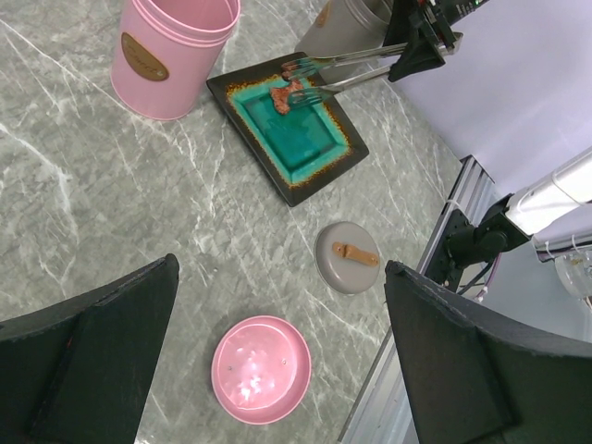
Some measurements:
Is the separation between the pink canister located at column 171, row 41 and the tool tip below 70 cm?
yes

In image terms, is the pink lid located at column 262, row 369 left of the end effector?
yes

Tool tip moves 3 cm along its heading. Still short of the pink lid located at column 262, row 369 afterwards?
yes

